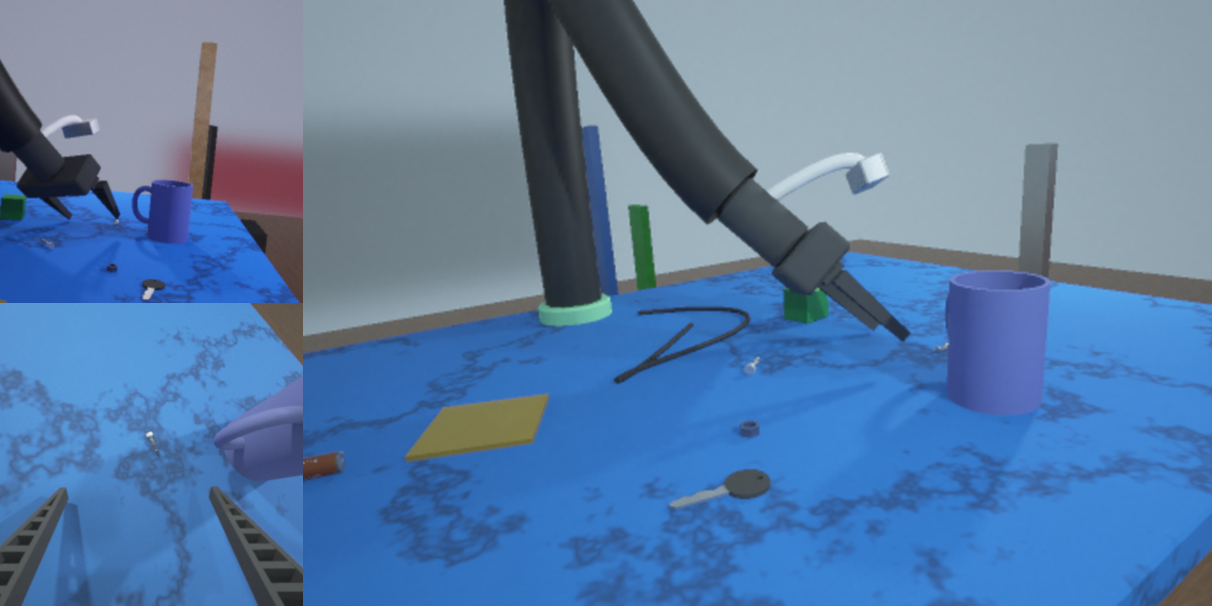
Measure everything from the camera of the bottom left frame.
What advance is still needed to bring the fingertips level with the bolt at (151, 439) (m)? ~0.044 m
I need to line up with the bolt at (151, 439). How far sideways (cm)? 1.1 cm right
